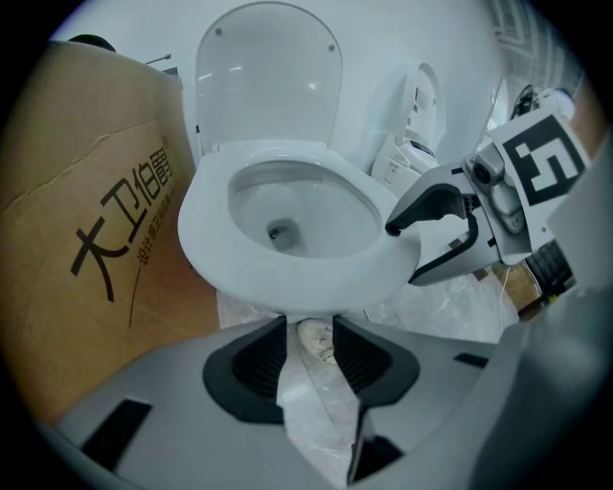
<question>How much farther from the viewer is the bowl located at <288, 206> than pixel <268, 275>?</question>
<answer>Something like 12.5 inches.</answer>
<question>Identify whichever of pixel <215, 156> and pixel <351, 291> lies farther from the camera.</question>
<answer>pixel <215, 156></answer>
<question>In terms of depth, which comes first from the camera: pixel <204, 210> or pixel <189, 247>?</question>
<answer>Looks like pixel <189, 247>.</answer>
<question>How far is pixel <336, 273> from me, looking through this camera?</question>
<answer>Pixel <336, 273> sits about 5.0 inches away.</answer>
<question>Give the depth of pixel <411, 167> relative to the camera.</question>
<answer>It's about 20.7 inches away.</answer>
